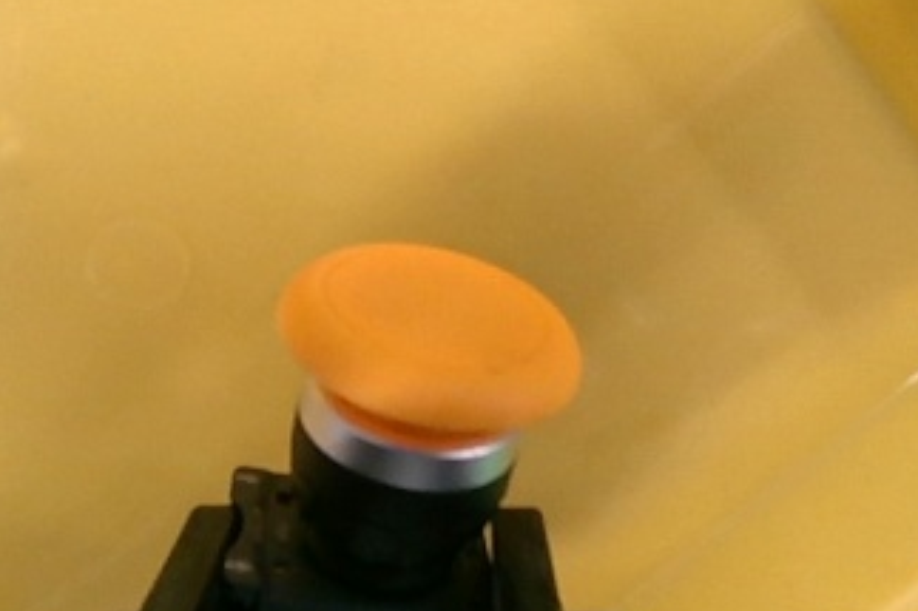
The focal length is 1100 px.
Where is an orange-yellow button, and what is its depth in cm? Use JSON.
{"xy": [436, 348], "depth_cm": 13.6}
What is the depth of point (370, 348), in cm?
13.5
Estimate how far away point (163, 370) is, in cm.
18.5
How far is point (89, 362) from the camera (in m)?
0.183
